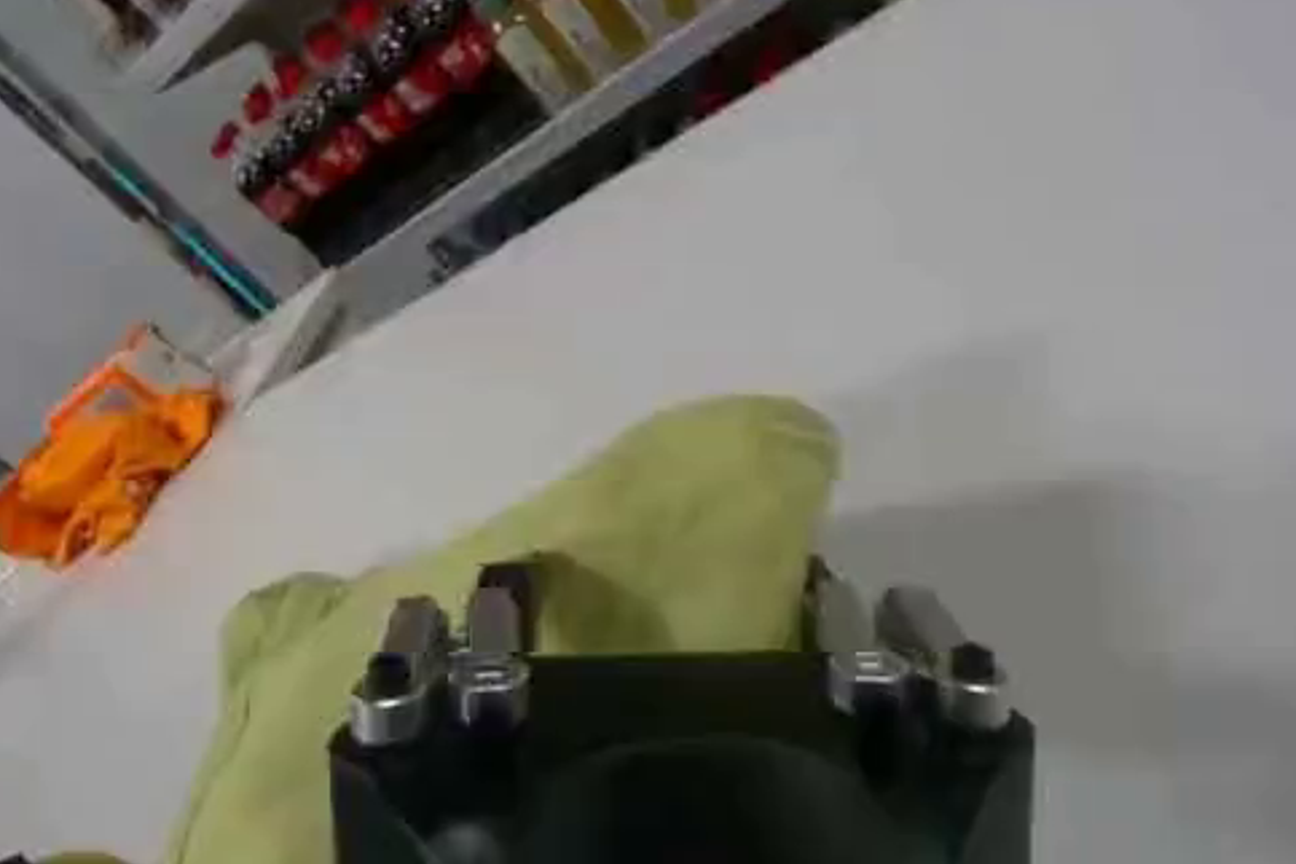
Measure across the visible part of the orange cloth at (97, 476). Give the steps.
Physical size ~ 20.9 cm
Edges: (21, 553), (182, 392)
Apparent size = sqrt((182 - 21)**2 + (553 - 392)**2) = 228 px
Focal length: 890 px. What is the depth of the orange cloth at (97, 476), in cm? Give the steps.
Depth = focal length * physical size / apparent size = 890 * 20.9 / 228 = 81.6 cm
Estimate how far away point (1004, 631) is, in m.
0.19
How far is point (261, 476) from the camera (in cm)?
59.5
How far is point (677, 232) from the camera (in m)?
0.44
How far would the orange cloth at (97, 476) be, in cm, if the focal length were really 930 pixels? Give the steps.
Depth = focal length * physical size / apparent size = 930 * 20.9 / 228 = 85.2 cm
